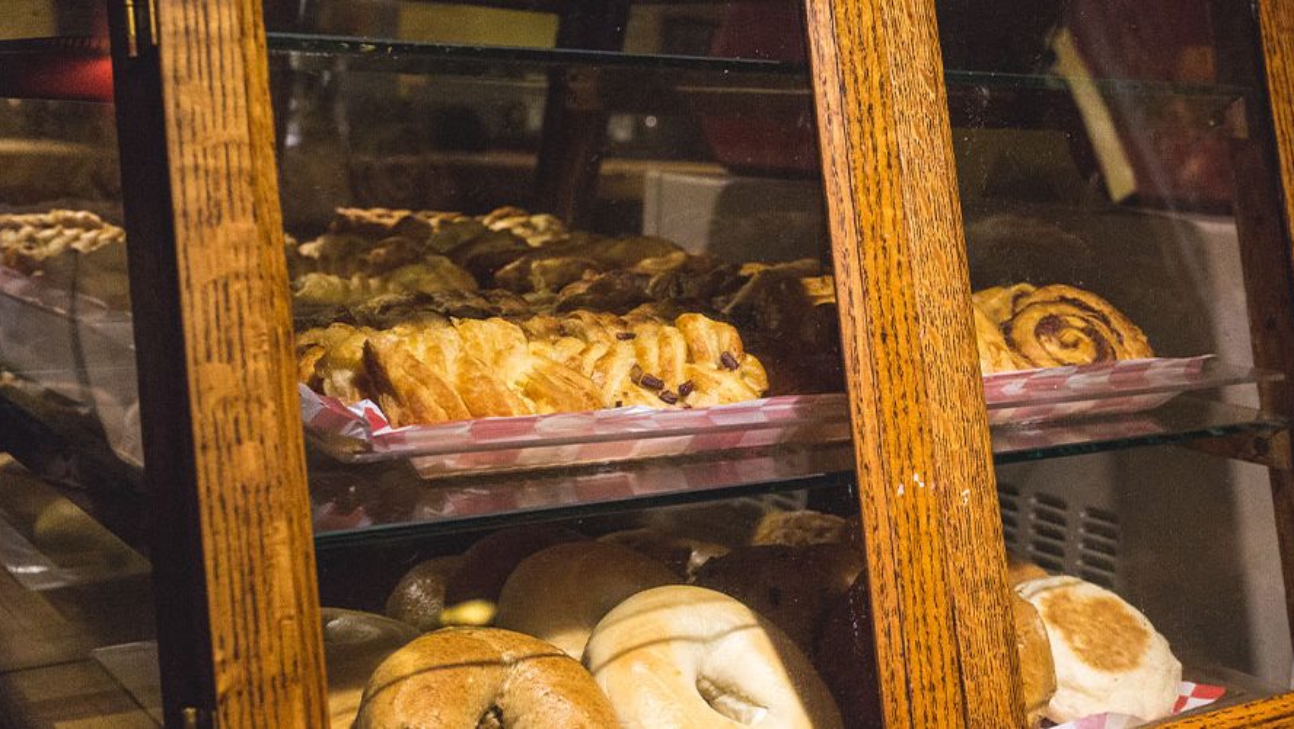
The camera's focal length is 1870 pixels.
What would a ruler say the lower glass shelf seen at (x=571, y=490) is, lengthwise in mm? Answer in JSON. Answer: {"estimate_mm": 579}
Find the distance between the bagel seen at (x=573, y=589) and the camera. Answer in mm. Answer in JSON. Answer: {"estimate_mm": 964}
